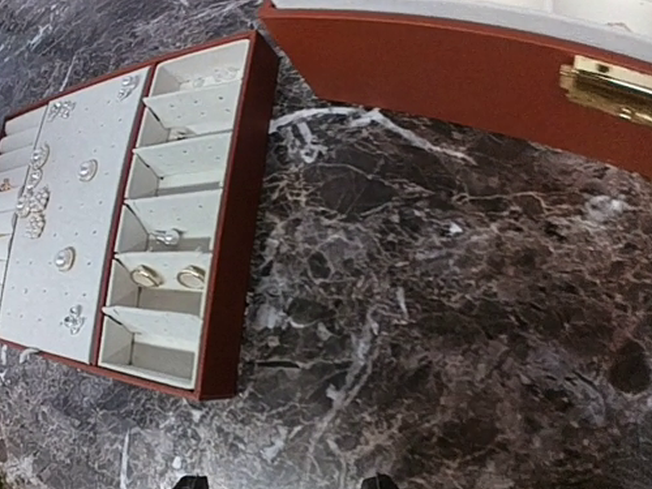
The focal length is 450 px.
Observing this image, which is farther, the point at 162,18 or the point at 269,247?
the point at 162,18

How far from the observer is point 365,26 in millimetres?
123

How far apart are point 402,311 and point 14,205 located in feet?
0.73

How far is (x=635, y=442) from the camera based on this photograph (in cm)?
11.4

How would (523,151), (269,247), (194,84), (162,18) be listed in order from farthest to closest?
(162,18) → (194,84) → (269,247) → (523,151)

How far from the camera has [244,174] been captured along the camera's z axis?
0.17m

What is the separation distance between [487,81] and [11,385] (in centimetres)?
29.3

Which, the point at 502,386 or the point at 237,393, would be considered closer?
the point at 502,386

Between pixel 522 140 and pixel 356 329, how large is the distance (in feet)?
0.30

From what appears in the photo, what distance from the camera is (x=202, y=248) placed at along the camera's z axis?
0.599ft

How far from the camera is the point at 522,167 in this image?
0.493 ft

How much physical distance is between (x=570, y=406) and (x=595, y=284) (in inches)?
1.60

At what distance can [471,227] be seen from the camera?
0.499 ft

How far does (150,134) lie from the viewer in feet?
0.64

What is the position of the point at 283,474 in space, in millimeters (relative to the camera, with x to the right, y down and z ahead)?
(-15, 85, 151)

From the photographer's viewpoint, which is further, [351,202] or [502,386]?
[351,202]

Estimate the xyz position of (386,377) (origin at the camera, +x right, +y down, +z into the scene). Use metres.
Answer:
(0.021, 0.046, 0.149)

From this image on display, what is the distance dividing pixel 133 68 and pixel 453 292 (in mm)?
189

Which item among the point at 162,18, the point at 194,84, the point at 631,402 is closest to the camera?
the point at 631,402

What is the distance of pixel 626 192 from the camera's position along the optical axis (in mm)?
135

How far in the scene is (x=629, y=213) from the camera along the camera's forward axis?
13.3 centimetres

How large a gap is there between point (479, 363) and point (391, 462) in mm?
45

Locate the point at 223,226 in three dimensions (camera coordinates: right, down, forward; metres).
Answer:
(-0.037, -0.007, 0.160)
